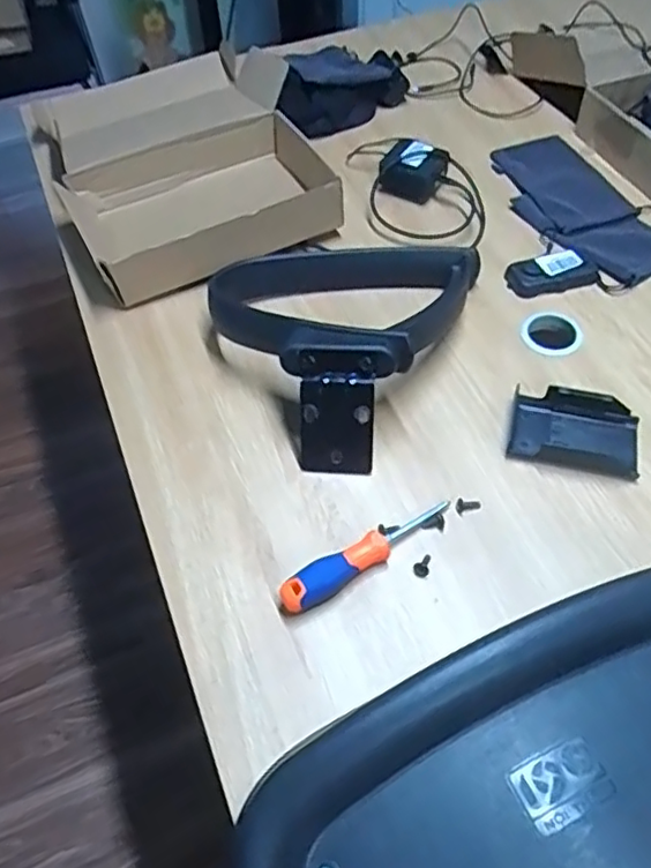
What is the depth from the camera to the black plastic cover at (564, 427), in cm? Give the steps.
Edges: (510, 417), (637, 442)
Actual span across the view: about 13.1 cm
Span in the image = sqrt((637 - 510)^2 + (442 - 417)^2) = 129 px
Focal length: about 690 px
Depth = focal length * actual span / span in the image = 690 * 13.1 / 129 = 70.1 cm
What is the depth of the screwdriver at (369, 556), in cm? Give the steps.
Edges: (279, 610), (444, 501)
Actual span across the view: about 17.8 cm
Span in the image = sqrt((444 - 279)^2 + (610 - 501)^2) = 198 px
Depth = focal length * actual span / span in the image = 690 * 17.8 / 198 = 62.0 cm
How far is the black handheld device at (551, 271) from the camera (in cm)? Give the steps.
Edges: (507, 287), (594, 265)
Actual span across the view: about 10.9 cm
Span in the image = sqrt((594 - 507)^2 + (287 - 265)^2) = 90 px
Depth = focal length * actual span / span in the image = 690 * 10.9 / 90 = 83.6 cm
